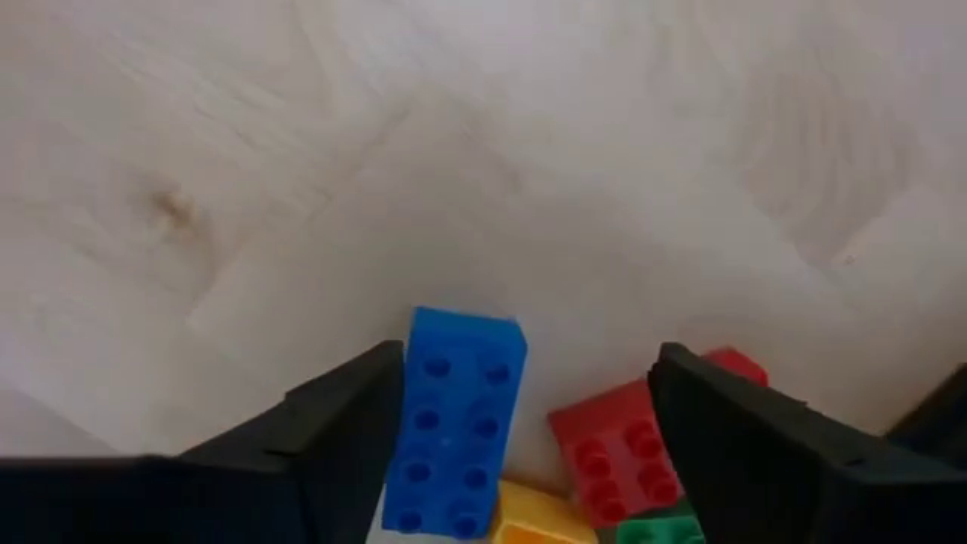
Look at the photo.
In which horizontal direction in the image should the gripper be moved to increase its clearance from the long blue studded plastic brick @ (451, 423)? right
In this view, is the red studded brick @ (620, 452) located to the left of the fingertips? No.
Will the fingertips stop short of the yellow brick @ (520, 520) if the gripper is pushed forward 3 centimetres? No.
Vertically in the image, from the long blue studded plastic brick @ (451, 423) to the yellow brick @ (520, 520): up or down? down
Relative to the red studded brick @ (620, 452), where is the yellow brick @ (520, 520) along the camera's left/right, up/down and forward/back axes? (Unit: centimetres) left by 2.9, down by 2.1, forward by 0.2
